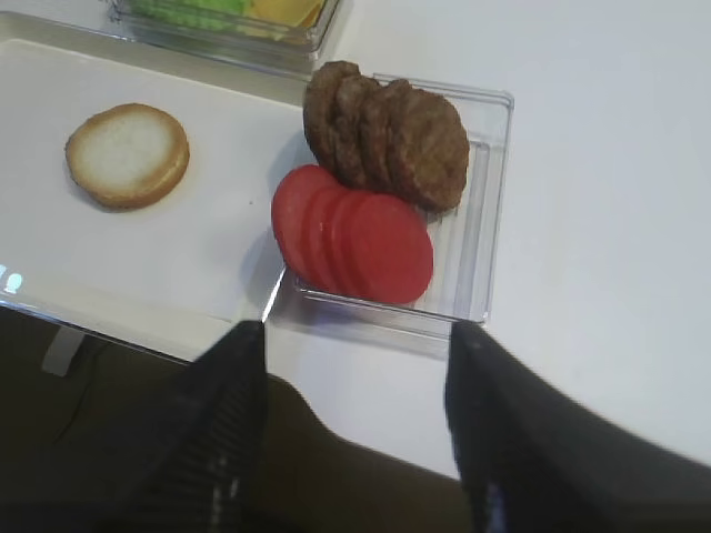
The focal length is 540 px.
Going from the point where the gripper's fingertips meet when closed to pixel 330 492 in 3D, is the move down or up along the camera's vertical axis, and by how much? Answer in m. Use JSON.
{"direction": "down", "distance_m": 0.133}

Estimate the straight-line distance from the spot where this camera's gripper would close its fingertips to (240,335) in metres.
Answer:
0.028

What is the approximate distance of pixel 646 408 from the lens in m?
0.374

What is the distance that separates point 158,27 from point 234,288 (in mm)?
242

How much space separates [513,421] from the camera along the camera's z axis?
77 millimetres

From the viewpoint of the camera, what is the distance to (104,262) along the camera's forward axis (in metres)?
0.422

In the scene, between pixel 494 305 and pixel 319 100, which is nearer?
pixel 319 100

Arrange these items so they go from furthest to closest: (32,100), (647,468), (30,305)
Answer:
(32,100) > (30,305) > (647,468)

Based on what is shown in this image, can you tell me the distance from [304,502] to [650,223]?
13.09 inches

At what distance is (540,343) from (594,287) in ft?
0.208

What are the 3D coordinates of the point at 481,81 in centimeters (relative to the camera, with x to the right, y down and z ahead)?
(11.2, -15.2, 49.4)

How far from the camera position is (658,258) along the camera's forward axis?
1.378 feet

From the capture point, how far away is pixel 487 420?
0.091 meters

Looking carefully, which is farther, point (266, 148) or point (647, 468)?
point (266, 148)

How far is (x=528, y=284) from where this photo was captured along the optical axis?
1.355 ft

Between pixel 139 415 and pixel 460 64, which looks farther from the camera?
pixel 460 64

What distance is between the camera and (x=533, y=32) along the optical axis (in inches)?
20.31

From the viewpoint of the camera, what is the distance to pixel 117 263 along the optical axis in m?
0.421

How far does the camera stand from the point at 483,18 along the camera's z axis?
525mm

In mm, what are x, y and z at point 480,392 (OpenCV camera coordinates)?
(21, 25, 95)

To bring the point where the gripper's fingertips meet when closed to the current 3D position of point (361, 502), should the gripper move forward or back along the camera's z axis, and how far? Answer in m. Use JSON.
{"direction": "forward", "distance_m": 0.229}

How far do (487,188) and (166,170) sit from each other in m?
0.261

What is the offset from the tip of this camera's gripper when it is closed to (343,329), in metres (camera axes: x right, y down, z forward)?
(-0.010, 0.034, 0.277)

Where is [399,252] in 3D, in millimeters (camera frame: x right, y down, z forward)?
(29, 2, 381)

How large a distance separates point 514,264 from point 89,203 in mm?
344

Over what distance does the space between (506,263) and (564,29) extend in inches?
9.97

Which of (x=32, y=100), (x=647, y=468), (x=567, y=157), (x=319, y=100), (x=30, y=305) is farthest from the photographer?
(x=32, y=100)
